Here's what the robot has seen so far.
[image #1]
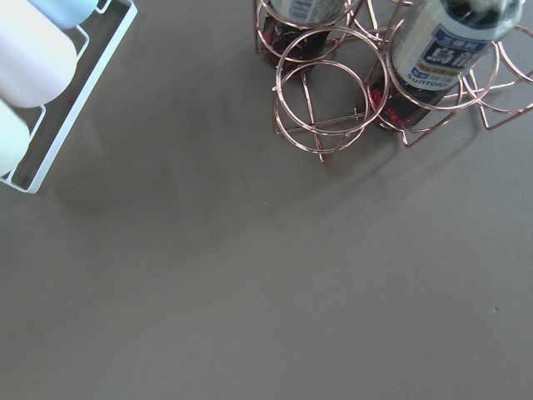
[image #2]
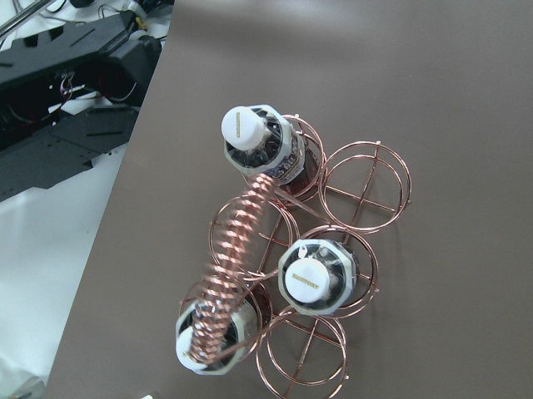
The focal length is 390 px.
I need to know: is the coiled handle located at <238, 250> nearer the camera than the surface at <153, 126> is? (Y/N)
Y
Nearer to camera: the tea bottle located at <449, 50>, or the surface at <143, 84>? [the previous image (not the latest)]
the tea bottle located at <449, 50>
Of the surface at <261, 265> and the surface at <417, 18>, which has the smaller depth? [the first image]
the surface at <417, 18>
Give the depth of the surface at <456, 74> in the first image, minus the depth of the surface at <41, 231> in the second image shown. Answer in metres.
-0.425 m
